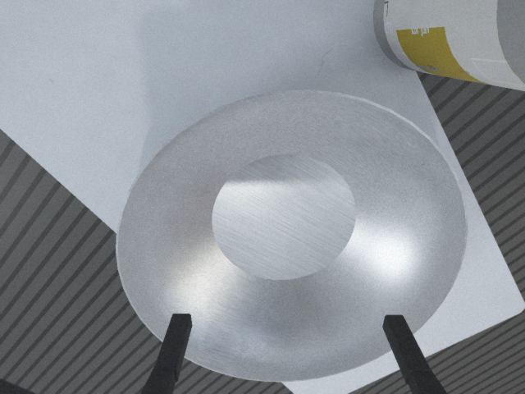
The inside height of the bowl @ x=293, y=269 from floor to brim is 5.0 centimetres.
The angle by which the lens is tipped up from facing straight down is 26°.
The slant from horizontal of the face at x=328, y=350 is 62°.
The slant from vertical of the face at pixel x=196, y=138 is 37°.
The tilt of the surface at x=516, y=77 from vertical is 1°.
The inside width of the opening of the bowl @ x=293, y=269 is 18.6 centimetres.
